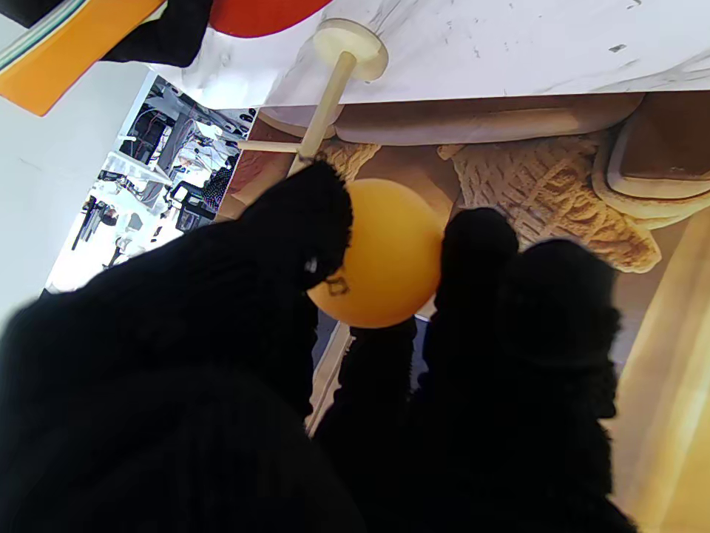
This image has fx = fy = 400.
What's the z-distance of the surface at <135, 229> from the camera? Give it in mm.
2849 mm

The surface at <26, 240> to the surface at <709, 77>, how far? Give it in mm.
1229 mm

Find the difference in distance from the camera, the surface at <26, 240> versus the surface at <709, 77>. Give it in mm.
566 mm

